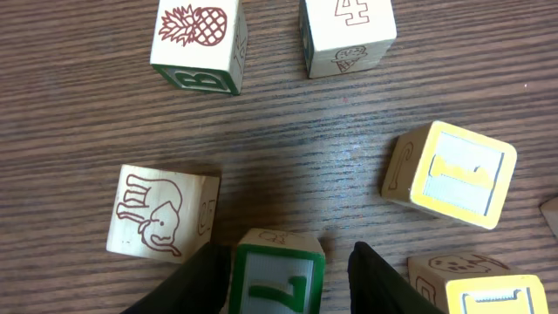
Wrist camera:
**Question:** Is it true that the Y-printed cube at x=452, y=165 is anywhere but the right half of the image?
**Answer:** No.

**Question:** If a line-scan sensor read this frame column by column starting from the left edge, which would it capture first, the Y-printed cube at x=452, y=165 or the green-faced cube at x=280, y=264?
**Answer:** The green-faced cube.

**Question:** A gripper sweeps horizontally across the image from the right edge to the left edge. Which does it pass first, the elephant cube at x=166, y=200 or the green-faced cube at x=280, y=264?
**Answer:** The green-faced cube.

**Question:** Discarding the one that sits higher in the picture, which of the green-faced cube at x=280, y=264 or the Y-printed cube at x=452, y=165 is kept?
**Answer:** The green-faced cube.

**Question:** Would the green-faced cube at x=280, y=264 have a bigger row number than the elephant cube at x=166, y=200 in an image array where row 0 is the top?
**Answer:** Yes.

